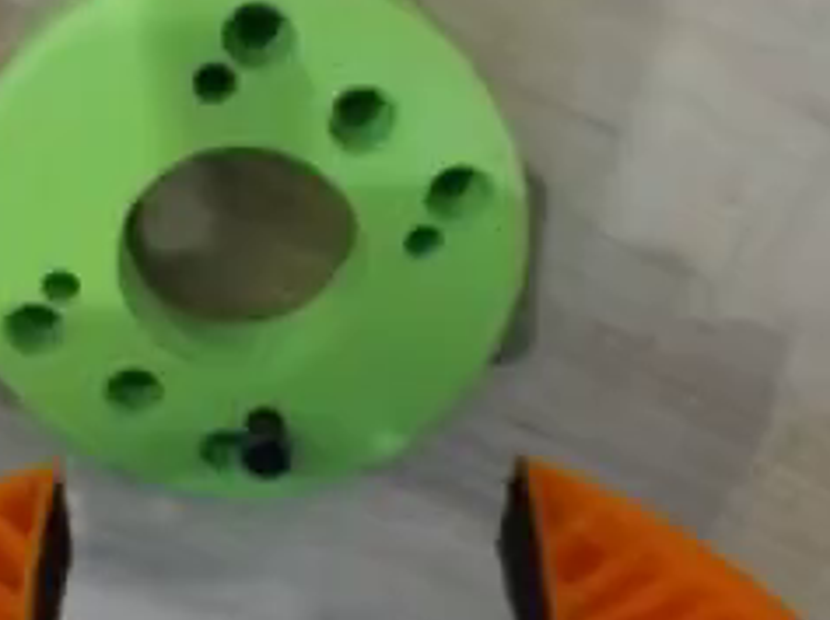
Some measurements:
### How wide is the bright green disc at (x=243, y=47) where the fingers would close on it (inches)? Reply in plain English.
roughly 3.4 in

